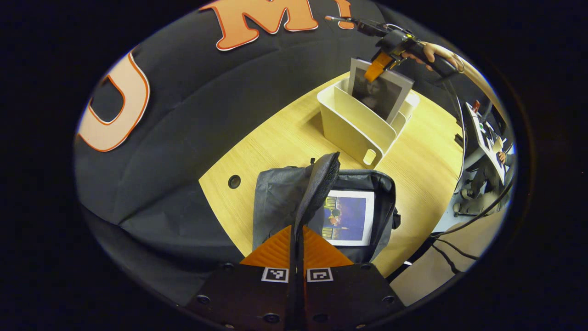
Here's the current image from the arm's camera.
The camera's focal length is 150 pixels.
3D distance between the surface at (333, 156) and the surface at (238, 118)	0.438m
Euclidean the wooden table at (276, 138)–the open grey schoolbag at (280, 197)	0.263m
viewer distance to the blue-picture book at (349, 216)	0.352m
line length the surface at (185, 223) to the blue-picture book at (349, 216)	0.760m
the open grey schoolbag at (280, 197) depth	0.434m
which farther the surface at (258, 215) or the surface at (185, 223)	the surface at (185, 223)
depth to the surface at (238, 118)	0.469m
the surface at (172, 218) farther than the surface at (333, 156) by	0.351m
